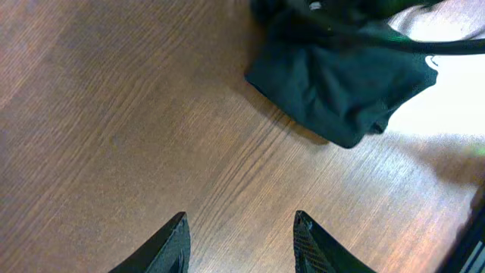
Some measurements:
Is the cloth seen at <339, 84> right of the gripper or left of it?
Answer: Right
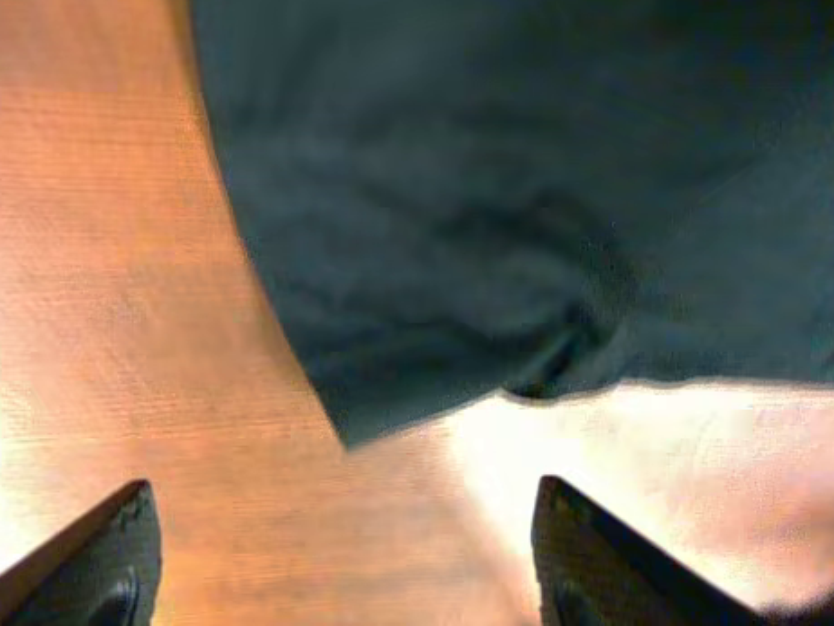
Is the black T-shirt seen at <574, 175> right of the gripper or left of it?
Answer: Right
